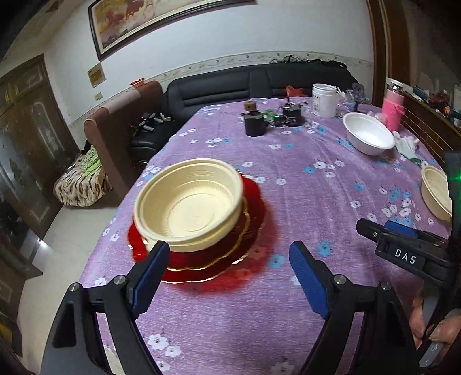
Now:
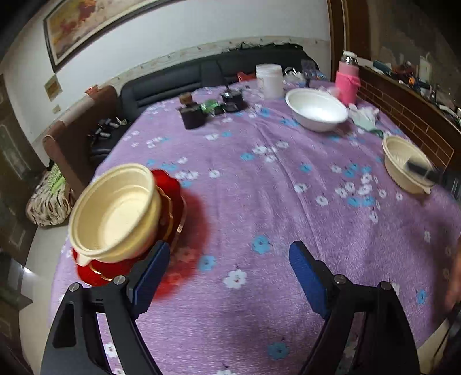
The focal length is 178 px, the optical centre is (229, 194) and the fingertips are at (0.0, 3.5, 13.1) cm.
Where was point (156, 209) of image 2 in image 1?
[240, 206]
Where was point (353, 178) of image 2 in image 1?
[396, 201]
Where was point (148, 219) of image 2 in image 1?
[233, 215]
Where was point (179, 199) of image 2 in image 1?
[259, 200]
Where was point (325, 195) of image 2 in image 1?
[374, 213]
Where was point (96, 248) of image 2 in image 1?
[162, 234]
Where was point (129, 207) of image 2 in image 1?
[202, 201]
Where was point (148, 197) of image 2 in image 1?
[240, 193]
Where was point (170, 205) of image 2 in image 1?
[245, 204]
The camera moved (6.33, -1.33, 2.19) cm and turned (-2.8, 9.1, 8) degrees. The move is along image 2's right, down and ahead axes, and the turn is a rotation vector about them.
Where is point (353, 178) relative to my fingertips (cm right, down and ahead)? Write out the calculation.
Same point in image 1: (396, 201)
Lens distortion: too large to triangulate
Depth by eye ≈ 24.4 cm
Right of the camera ≈ 20.8 cm
Down from the camera ≈ -2.6 cm
Offset = (right, down, depth) - fingertips = (20.8, -2.6, 24.4) - (0.0, 3.5, 13.1) = (20.8, -6.1, 11.3) cm
Between the fingers? no
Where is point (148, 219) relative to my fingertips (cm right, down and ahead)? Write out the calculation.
Same point in image 1: (233, 215)
Lens distortion: too large to triangulate
Depth by eye ≈ 17.3 cm
Right of the camera ≈ -8.6 cm
Down from the camera ≈ 2.7 cm
Offset = (right, down, depth) - fingertips = (-8.6, 2.7, 17.3) - (0.0, 3.5, 13.1) = (-8.6, -0.8, 4.2) cm
Between the fingers? no
